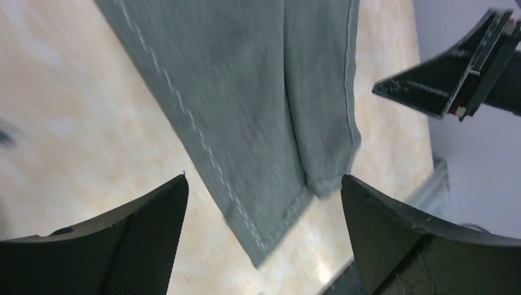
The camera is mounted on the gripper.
side shift to align with the cloth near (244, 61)	left 2.4 cm
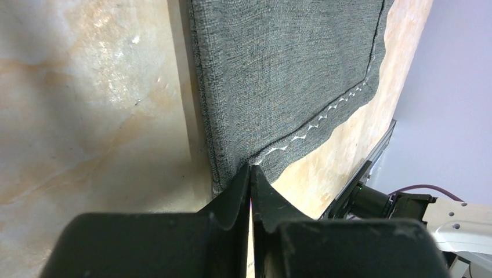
side shift to align with the cloth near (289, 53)	right 2.4 cm
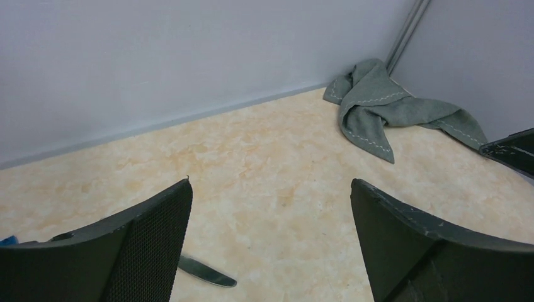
side shift to align with the knife	left 11.8 cm
